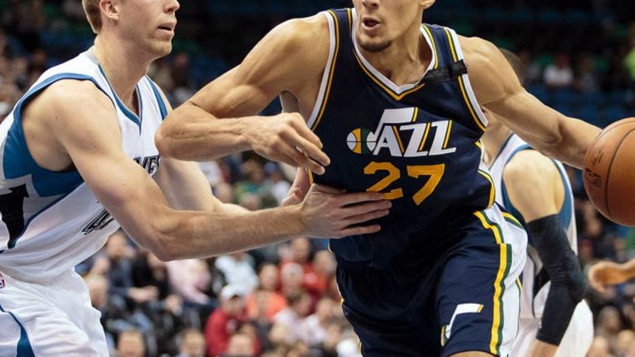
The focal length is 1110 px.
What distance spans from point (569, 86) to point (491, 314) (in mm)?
13785

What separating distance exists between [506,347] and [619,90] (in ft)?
47.1

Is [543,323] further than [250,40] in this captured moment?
No

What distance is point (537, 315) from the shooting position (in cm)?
530

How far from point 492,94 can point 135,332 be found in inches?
212

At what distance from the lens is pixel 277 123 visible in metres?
3.33

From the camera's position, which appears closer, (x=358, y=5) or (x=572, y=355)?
(x=358, y=5)

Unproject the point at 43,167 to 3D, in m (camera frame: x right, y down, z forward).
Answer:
(-0.91, -0.04, 3.71)

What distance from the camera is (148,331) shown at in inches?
371

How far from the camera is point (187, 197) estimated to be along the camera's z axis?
4247 millimetres

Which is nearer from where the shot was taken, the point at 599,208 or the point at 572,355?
the point at 599,208

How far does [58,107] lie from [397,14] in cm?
121

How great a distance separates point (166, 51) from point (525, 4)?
1682cm

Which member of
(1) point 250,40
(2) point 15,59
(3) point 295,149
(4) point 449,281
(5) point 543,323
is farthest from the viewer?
(1) point 250,40

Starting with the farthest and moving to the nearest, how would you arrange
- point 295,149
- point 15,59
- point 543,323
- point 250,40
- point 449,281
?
point 250,40 → point 15,59 → point 543,323 → point 449,281 → point 295,149

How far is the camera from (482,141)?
524 cm

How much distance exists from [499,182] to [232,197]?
22.5 feet

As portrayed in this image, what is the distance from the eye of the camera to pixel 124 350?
28.5ft

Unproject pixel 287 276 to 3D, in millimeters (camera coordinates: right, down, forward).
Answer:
(-278, 911, 10387)

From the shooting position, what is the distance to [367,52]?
391 cm

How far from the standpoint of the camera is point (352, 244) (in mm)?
4082

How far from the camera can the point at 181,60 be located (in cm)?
1372

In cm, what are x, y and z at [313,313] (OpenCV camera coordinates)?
(-4, 126, 1042)
